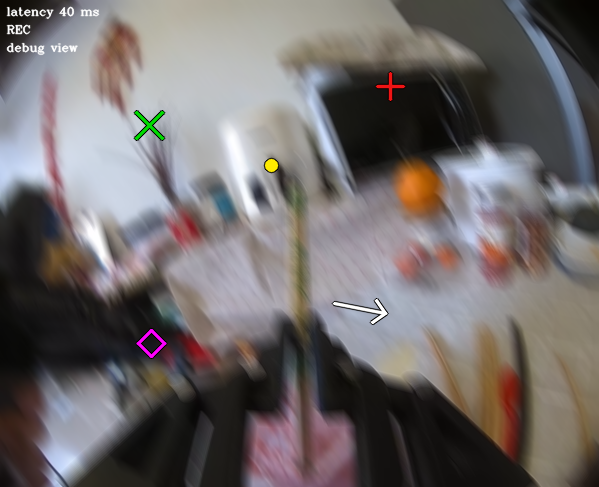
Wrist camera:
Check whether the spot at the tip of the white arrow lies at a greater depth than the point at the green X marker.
no
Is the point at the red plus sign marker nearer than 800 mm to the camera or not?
yes
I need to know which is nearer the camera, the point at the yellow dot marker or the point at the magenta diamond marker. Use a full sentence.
From the camera's viewpoint, the closer of the point at the yellow dot marker and the point at the magenta diamond marker is the point at the magenta diamond marker.
